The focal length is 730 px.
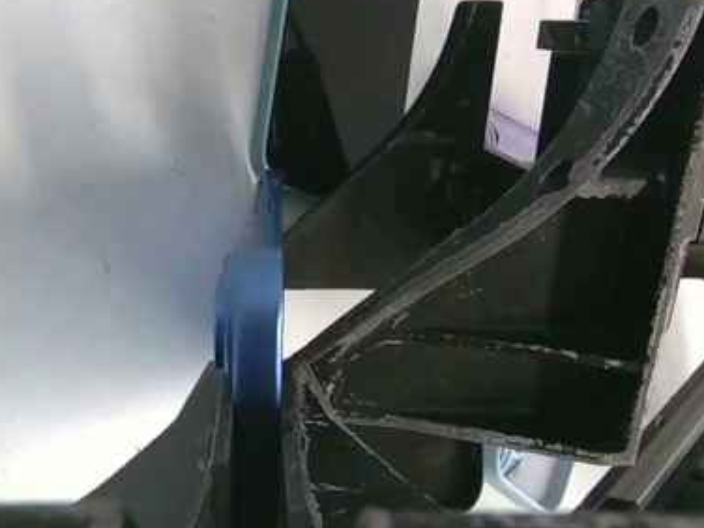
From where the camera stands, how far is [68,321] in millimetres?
206

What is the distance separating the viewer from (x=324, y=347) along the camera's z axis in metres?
0.17

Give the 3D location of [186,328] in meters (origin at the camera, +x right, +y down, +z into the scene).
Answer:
(-0.055, 0.021, 0.238)

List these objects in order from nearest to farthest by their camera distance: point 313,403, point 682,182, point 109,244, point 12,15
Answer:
point 313,403 → point 682,182 → point 12,15 → point 109,244

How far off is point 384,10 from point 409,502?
25.1cm

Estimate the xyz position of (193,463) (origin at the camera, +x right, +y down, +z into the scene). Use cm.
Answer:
(-2.0, 2.5, 8.9)

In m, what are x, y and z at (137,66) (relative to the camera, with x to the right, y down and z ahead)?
(-0.067, -0.062, 0.223)

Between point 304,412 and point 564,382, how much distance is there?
0.290ft

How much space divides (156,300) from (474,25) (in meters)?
0.14

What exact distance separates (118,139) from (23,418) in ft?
0.29

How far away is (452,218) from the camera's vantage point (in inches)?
10.58

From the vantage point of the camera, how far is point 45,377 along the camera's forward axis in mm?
201

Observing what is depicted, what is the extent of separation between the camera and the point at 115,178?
0.22 m

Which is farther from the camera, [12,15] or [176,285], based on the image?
[176,285]

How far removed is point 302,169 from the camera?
26.9cm

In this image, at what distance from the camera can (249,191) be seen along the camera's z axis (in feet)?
0.85

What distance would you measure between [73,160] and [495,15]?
5.76 inches

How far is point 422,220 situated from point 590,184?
0.11m

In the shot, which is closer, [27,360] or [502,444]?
[502,444]

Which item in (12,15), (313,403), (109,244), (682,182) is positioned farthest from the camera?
(109,244)

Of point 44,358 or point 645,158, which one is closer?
point 645,158

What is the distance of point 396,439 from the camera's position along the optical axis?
0.31 meters

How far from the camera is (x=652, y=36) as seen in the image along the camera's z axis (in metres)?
0.15
